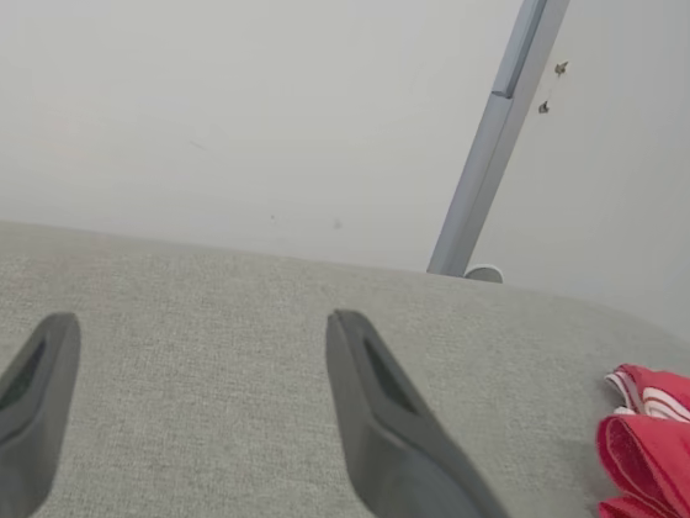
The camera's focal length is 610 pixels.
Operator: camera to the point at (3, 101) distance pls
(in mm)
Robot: 509 mm
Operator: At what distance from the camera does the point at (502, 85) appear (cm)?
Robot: 63.5 cm
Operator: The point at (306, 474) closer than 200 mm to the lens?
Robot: no
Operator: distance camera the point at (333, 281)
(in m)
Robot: 0.435 m
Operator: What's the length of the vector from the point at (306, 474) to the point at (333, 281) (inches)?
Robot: 7.0 in
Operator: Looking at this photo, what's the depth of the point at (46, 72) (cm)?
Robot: 50.6 cm
